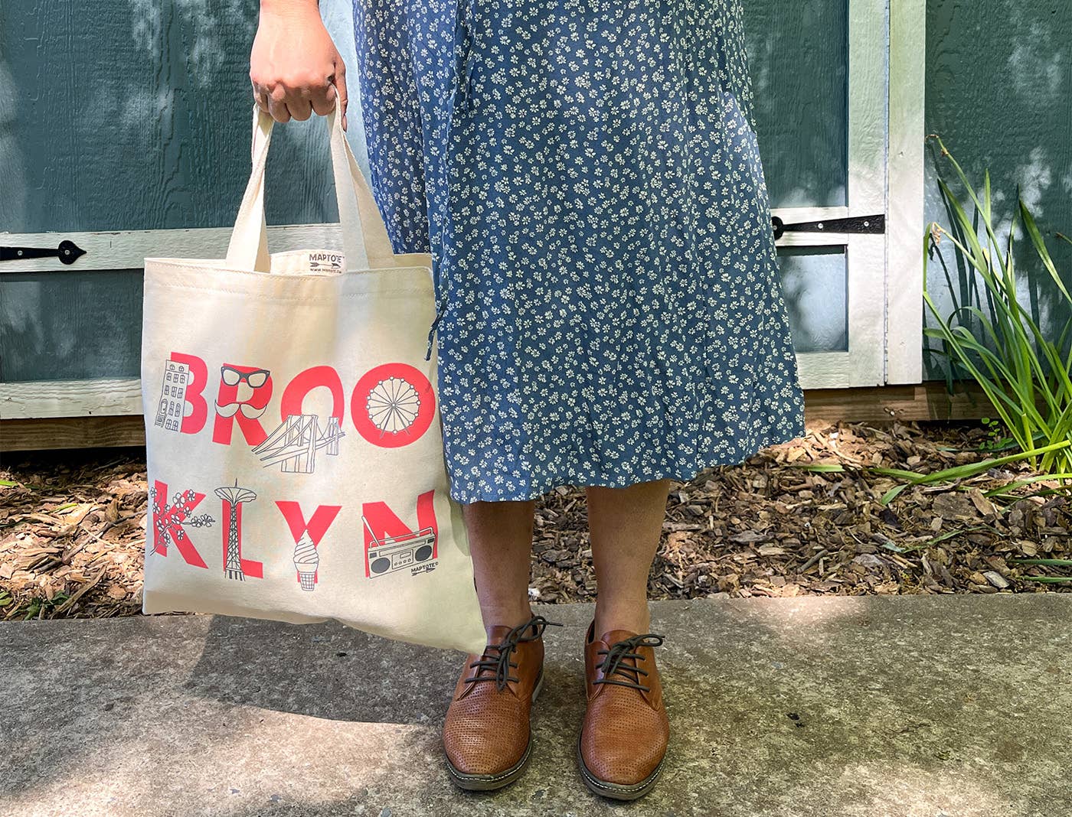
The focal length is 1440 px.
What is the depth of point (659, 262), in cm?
158.2
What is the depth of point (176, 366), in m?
1.585
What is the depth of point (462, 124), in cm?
152.1
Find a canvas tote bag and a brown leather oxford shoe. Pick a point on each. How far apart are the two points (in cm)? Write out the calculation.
Canvas tote bag: at (300, 429), depth: about 156.2 cm
Brown leather oxford shoe: at (622, 715), depth: about 164.1 cm
Gap across the image: about 48.2 cm
Depth gap = 164.1 - 156.2 = 7.9 cm
Total distance = sqrt(gap across the image^2 + depth gap^2) = sqrt(48.2^2 + 7.9^2) = 48.8 cm
